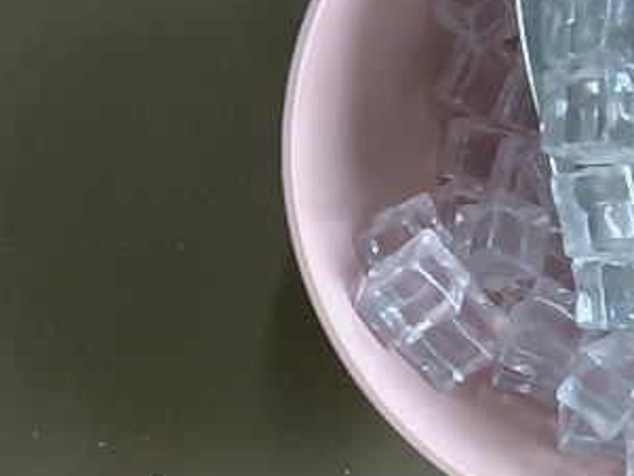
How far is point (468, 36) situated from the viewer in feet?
0.99

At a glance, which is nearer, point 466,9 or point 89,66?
point 466,9

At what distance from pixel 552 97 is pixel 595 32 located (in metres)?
0.02

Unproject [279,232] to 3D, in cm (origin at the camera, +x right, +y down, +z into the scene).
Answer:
(-1.3, -0.2, 34.6)

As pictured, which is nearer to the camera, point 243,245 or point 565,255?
point 565,255

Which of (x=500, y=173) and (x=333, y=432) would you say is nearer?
(x=500, y=173)

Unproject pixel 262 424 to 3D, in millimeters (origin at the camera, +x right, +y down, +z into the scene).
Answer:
(-19, 65, 345)

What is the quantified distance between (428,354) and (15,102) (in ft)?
0.59

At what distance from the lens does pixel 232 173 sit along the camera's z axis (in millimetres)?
348

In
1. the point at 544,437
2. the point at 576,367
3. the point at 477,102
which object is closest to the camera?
the point at 576,367

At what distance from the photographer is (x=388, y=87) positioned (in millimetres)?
303

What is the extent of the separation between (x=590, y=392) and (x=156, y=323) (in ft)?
0.52

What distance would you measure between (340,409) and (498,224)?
0.323 feet

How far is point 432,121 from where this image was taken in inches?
12.73

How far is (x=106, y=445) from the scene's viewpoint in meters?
0.35

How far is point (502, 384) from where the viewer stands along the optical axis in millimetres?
299

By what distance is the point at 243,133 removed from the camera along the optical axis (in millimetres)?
348

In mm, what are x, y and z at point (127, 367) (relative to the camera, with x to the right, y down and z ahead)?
(-66, 46, 351)

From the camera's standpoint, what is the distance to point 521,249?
280 mm

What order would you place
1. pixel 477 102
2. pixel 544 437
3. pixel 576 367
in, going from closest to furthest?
pixel 576 367 < pixel 544 437 < pixel 477 102

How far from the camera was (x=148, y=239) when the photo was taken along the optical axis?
0.35 m

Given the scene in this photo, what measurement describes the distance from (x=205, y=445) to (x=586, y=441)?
5.48 inches

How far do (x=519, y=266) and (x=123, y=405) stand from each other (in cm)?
15.3
